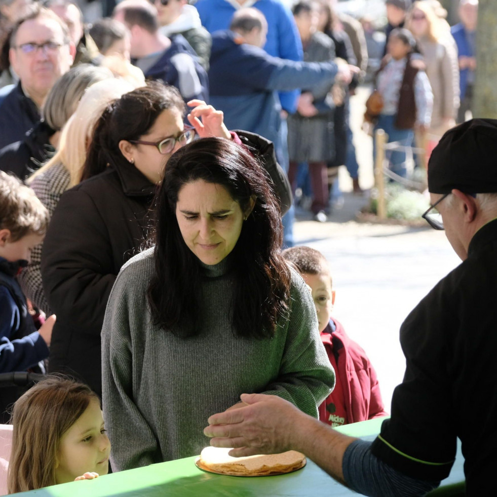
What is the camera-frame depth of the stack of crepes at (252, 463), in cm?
387.5
